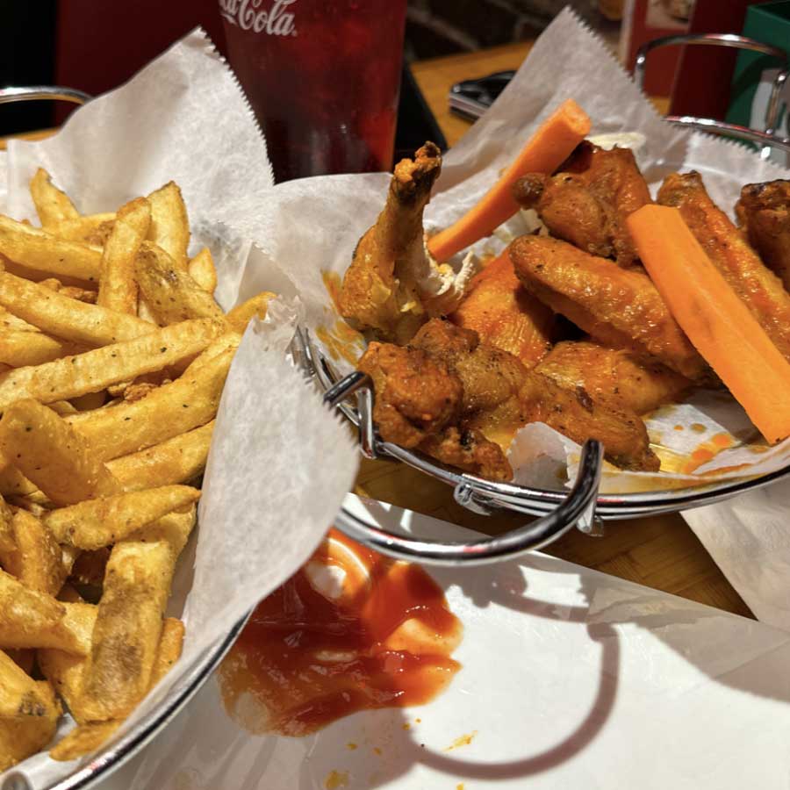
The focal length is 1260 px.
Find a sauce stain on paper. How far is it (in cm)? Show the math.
Pixel: (341, 642)
Endpoints: (221, 693), (444, 599)
Apparent size = sqrt((444 - 221)**2 + (693 - 599)**2) = 242 px
Actual size ~ 7.4 cm
Depth = focal length * actual size / apparent size = 1260 * 7.4 / 242 = 38.5 cm
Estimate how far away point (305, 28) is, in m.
0.485
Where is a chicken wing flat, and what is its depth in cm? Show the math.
Pixel: (491, 403)
Endpoints: (360, 369), (647, 442)
Apparent size = sqrt((647 - 360)**2 + (442 - 369)**2) = 296 px
Actual size ~ 9.4 cm
Depth = focal length * actual size / apparent size = 1260 * 9.4 / 296 = 40.0 cm
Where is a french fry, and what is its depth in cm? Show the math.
Pixel: (127, 628)
Endpoints: (104, 720), (148, 544)
Apparent size = sqrt((148 - 104)**2 + (720 - 544)**2) = 181 px
Actual size ~ 4.8 cm
Depth = focal length * actual size / apparent size = 1260 * 4.8 / 181 = 33.4 cm
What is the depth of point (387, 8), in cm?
49.4
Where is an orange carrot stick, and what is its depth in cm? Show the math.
Pixel: (525, 162)
Endpoints: (437, 259), (583, 110)
Apparent size = sqrt((583 - 437)**2 + (259 - 110)**2) = 209 px
Actual size ~ 8.0 cm
Depth = focal length * actual size / apparent size = 1260 * 8.0 / 209 = 48.2 cm
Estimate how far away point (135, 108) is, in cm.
50.4
